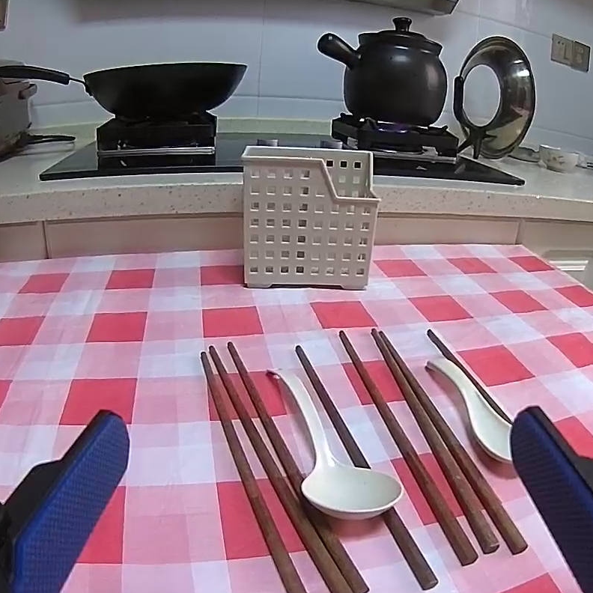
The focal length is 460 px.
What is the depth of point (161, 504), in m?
0.24
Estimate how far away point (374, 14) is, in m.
1.05
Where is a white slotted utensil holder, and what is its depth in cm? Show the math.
Position in the image: (311, 205)
Edges: (244, 216), (376, 218)
Apparent size = √((376 − 244)² + (218 − 216)²) = 132 px
Physical size ≈ 14.0 cm
Distance = focal length × physical size / apparent size = 460 × 14.0 / 132 = 48.8 cm
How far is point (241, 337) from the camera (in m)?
0.42
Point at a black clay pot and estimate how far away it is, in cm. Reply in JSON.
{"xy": [394, 80], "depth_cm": 79.3}
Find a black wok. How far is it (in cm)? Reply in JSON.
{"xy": [157, 90], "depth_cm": 67.2}
